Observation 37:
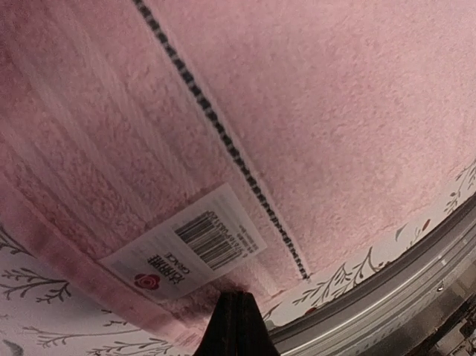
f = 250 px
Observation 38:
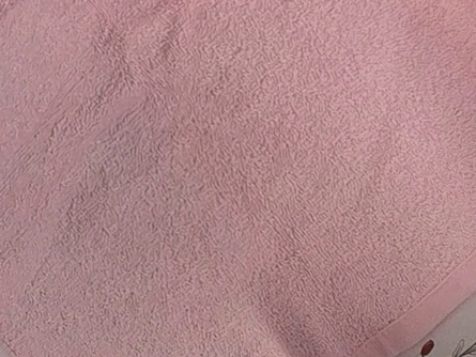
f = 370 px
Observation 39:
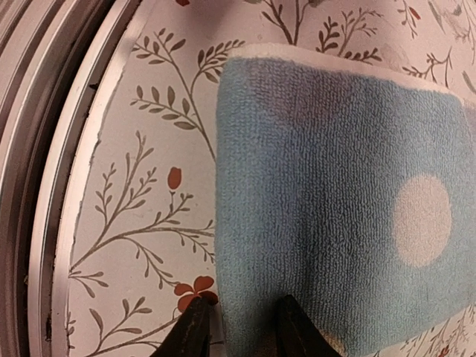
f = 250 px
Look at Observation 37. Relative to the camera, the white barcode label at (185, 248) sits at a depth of 3.1 in.
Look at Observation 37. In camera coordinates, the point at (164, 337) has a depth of 4.0 in.
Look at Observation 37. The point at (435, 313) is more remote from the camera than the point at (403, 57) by 8.4 in.
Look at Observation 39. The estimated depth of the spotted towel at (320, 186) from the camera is 3.6 in.
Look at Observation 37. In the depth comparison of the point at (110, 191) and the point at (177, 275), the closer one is the point at (110, 191).
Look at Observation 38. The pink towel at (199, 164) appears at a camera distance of 5.7 in.
